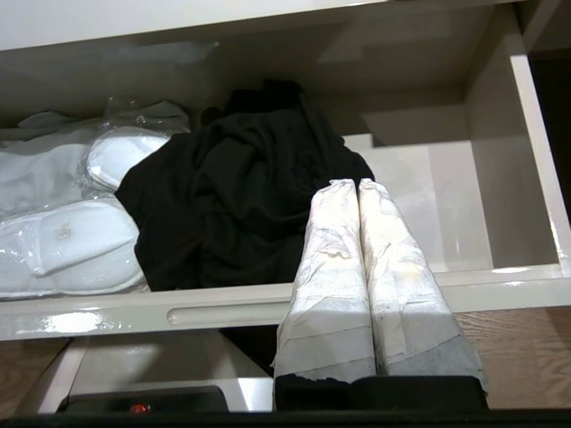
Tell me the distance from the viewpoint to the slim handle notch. Approx. 0.273 m
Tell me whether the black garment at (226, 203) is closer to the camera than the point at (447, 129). Yes
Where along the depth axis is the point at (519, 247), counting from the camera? Approx. 0.363 m
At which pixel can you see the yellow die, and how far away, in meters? I can't see the yellow die here.
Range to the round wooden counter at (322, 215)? There isn't a round wooden counter in this view.
